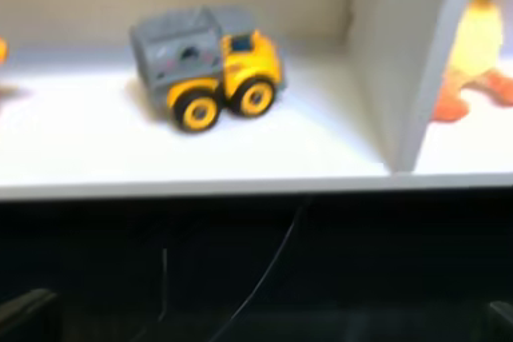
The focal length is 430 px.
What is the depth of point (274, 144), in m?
0.296
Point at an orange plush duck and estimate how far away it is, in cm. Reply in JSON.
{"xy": [478, 40], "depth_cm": 30.4}
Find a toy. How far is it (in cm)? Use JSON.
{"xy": [209, 62], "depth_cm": 28.0}
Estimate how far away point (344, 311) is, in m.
0.303
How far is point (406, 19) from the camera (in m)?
0.244
